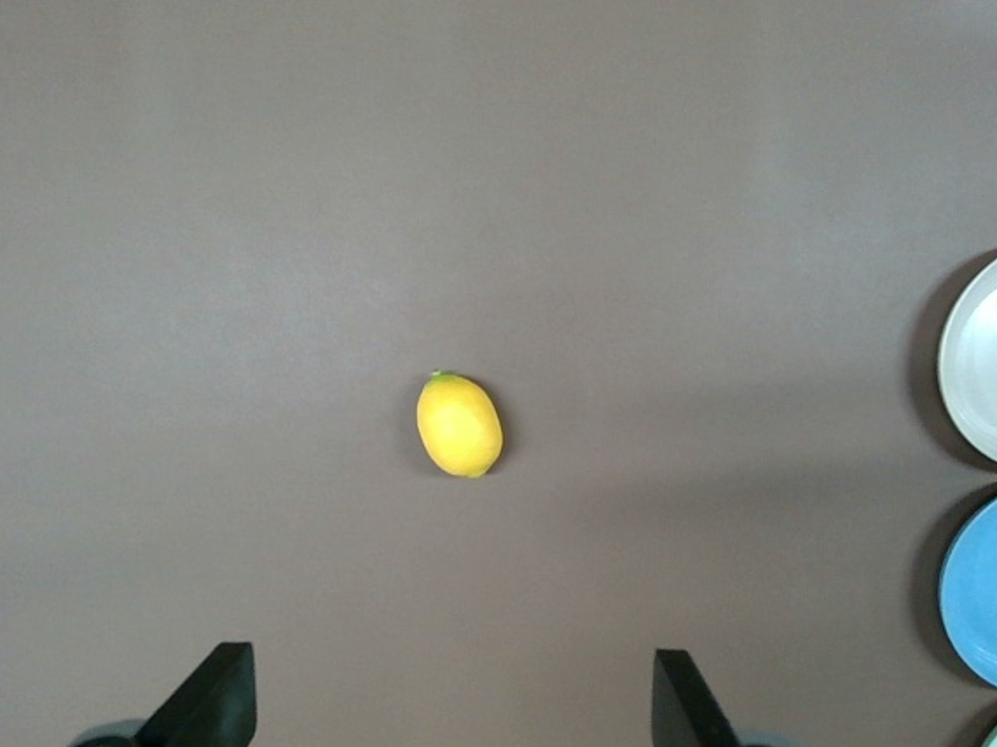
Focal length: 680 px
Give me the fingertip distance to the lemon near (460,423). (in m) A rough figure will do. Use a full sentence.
The lemon near (460,423) is located 0.37 m from the end effector's fingertips.
